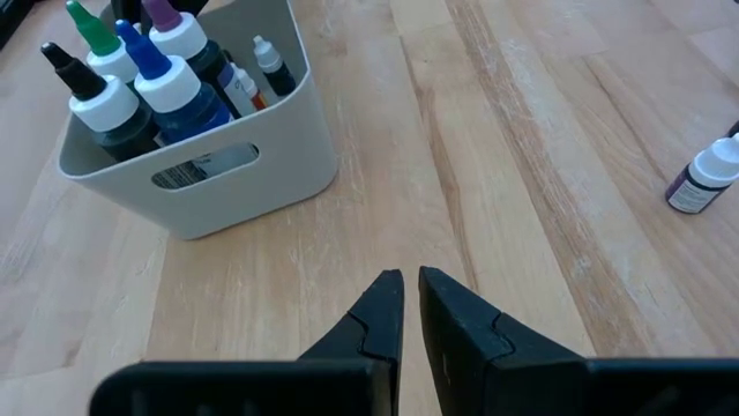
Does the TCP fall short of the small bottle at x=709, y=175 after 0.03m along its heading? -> Yes.
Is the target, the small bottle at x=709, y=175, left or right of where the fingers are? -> Right.
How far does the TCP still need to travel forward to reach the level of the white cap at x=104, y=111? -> 8.9cm.
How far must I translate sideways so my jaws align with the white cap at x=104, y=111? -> Left by 14.1cm.
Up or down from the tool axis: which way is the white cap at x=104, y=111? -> Up.
